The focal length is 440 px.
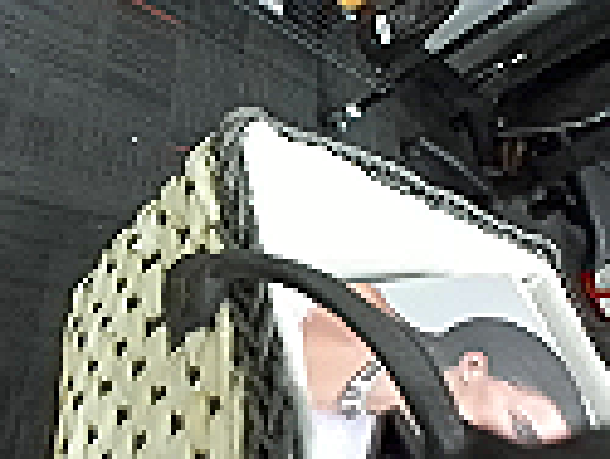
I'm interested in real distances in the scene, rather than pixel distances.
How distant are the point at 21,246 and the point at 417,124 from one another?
118.3 centimetres

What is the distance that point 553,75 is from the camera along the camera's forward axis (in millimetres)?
1065

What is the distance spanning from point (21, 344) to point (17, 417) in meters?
0.096

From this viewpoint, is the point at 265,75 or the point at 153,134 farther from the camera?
the point at 265,75

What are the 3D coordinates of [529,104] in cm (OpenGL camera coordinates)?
(57.6, 31.9, -109.4)

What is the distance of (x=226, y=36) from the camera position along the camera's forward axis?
103.7 cm

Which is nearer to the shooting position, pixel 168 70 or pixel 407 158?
pixel 168 70

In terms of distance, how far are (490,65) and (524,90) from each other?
109 millimetres

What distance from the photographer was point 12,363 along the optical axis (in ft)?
2.015

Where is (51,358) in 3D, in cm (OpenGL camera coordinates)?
(-36.2, -18.6, -64.2)

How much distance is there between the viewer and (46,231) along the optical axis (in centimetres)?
68.9

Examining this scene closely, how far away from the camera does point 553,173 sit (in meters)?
1.020

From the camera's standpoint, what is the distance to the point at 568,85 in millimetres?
1023

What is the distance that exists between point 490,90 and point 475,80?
0.048 meters

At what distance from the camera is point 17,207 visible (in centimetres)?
67.3

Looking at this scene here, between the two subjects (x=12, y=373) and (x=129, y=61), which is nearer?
(x=12, y=373)

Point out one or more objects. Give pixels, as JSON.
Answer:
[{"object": "magazine", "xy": [466, 354]}]

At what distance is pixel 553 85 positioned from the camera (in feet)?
3.473
